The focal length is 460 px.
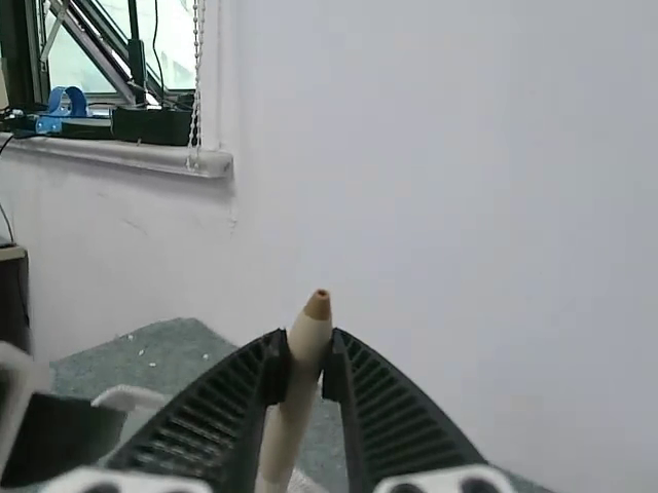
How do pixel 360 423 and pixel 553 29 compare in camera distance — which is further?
pixel 553 29

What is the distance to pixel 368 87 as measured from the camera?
0.477 m

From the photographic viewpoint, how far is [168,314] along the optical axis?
80.8 cm

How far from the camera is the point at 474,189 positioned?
1.445 ft

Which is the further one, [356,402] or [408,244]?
[408,244]

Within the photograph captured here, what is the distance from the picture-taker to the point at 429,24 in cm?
42.6

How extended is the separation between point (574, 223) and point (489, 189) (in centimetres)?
7.7

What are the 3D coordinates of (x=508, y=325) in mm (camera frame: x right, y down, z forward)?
(163, 75, 445)

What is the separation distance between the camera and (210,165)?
0.623m

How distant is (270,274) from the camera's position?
625 mm

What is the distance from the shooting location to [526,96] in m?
0.395

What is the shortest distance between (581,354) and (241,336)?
18.10 inches

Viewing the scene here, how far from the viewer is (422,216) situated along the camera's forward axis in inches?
18.76

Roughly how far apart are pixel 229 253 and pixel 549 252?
1.412 ft

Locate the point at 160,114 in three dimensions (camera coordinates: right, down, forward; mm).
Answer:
(-274, -206, 720)

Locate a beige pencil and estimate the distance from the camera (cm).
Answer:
(299, 362), 12.4 cm

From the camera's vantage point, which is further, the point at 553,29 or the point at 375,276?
the point at 375,276

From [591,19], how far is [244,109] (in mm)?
391
